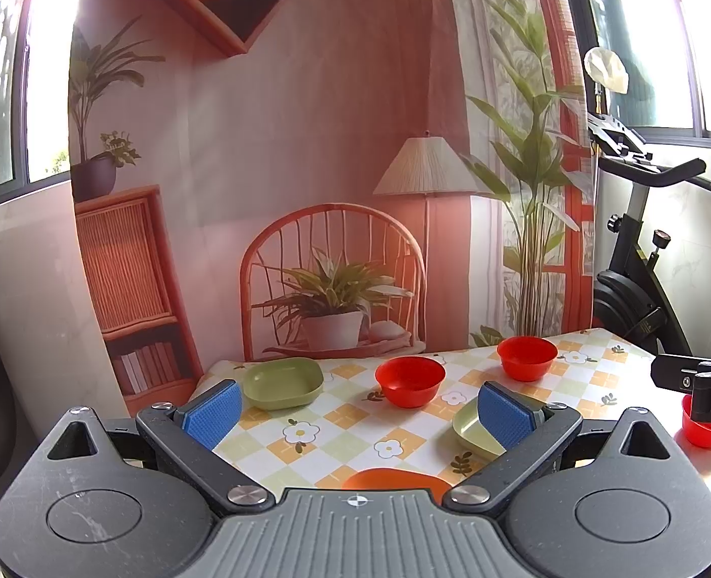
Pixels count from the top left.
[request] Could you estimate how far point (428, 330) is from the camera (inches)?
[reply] 35.9 inches
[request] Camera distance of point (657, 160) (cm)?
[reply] 79.0 centimeters
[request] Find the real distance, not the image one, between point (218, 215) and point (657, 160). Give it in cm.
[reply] 118.3 centimeters
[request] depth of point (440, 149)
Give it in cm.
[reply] 76.4 centimeters
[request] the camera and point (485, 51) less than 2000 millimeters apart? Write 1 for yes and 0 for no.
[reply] 1
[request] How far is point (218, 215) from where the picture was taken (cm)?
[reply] 71.6 centimeters
